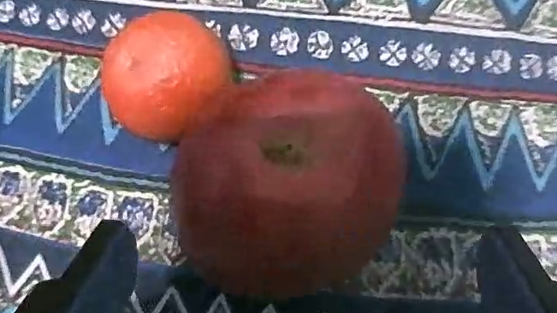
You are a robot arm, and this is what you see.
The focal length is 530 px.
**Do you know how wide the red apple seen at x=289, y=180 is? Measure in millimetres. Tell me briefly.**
Probably around 64 mm.

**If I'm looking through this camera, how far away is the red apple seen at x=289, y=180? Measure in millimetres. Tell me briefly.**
About 133 mm.

